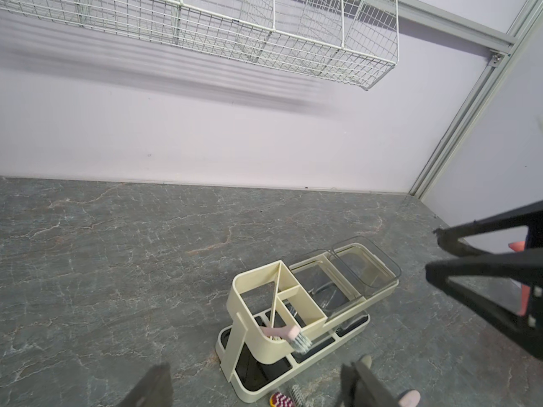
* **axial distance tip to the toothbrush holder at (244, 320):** 140 mm
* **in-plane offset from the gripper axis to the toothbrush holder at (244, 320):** 7 mm left, 116 mm down
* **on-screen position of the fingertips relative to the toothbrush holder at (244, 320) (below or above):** below
